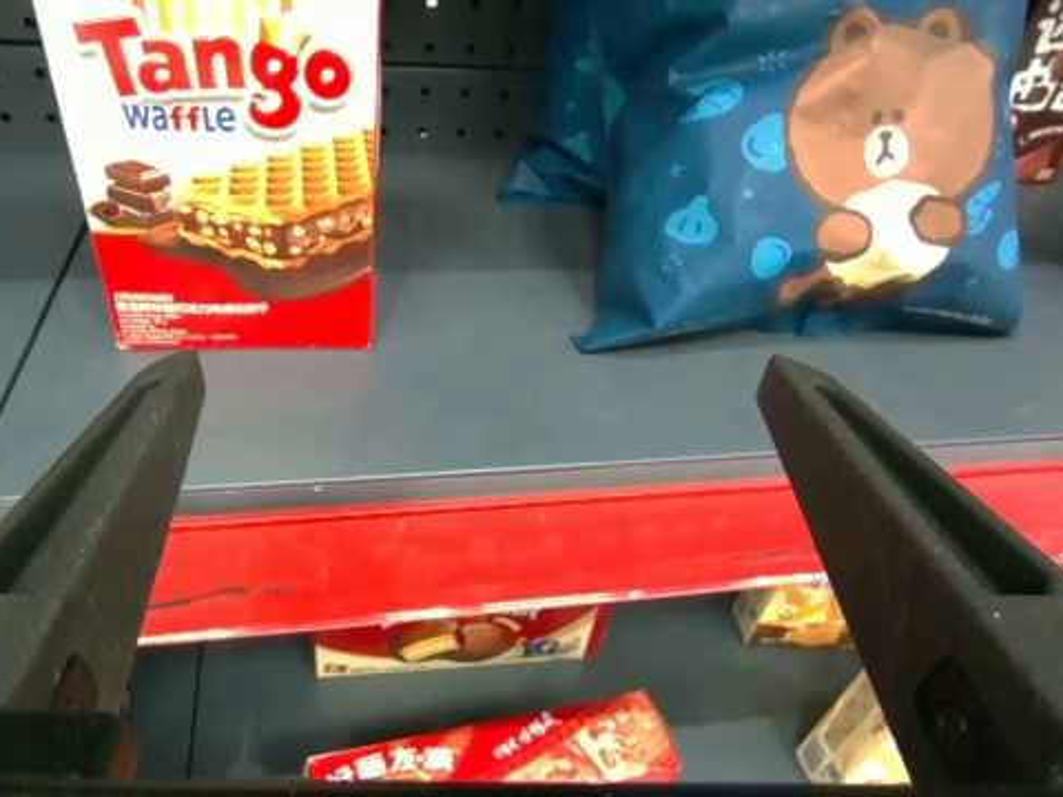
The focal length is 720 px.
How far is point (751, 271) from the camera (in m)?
0.26
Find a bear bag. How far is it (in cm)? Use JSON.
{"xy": [793, 167], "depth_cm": 25.7}
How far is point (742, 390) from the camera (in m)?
0.27
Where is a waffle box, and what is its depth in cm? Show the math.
Pixel: (229, 167)
Endpoints: (76, 174), (377, 174)
Size in pixels = 377 - 76 = 301 px
True size ≈ 9.7 cm
Depth = focal length * true size / size in pixels = 720 * 9.7 / 301 = 23.2 cm
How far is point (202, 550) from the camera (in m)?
0.21
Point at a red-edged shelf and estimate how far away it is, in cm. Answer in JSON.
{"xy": [506, 543], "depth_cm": 23.3}
